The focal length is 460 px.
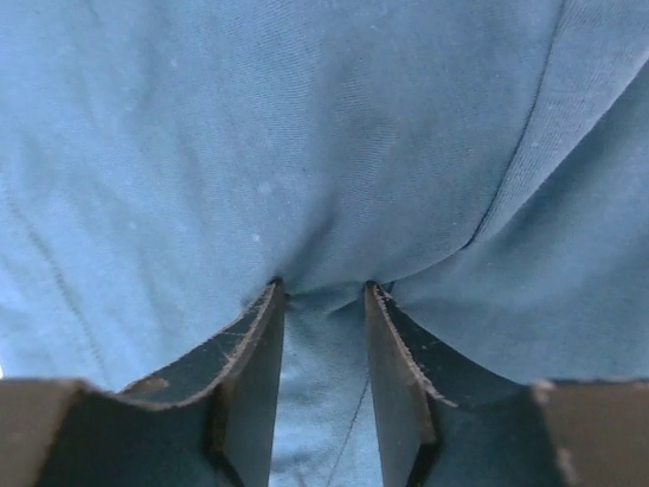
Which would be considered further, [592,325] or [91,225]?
[91,225]

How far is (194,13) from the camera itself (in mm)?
129

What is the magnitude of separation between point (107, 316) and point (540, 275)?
0.511ft

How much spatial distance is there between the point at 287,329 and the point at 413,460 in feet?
0.30

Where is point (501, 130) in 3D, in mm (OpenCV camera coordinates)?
(46, -29, 119)

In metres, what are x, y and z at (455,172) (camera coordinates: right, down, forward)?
(0.036, -0.019, 0.125)

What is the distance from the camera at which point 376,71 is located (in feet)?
0.40

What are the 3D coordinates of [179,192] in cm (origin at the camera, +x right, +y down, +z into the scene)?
(-4.7, -1.6, 15.0)

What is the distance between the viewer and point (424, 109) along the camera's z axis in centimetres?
12.1

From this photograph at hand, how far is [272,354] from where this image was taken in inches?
4.95

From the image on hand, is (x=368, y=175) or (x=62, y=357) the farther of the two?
(x=62, y=357)

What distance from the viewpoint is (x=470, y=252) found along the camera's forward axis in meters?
0.14

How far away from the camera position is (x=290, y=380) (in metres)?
0.16

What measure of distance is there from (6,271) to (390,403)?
16.5 centimetres

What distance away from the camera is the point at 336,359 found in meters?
0.16

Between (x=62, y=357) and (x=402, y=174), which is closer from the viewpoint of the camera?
(x=402, y=174)

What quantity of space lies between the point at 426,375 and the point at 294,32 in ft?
0.31

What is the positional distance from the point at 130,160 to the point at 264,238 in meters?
0.05

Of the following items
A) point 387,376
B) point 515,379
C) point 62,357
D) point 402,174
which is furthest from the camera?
point 62,357

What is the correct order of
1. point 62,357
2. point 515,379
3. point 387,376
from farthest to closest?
1. point 62,357
2. point 515,379
3. point 387,376

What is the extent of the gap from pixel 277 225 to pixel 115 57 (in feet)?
0.24

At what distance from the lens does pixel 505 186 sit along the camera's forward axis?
124 millimetres

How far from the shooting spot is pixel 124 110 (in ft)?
0.48
